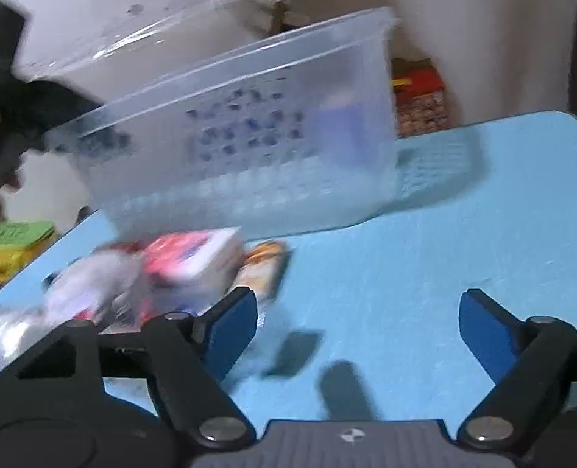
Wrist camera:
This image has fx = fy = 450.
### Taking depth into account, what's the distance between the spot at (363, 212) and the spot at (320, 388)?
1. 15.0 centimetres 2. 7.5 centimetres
1. 15.0 centimetres

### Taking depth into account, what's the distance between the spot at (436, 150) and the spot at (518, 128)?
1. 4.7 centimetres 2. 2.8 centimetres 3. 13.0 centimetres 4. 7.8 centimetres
4. 7.8 centimetres

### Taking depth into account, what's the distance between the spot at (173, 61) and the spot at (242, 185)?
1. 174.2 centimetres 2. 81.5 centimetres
2. 81.5 centimetres

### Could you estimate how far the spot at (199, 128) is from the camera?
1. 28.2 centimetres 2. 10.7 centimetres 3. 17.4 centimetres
1. 28.2 centimetres

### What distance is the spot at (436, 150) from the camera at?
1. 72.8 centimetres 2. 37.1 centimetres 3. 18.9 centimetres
2. 37.1 centimetres

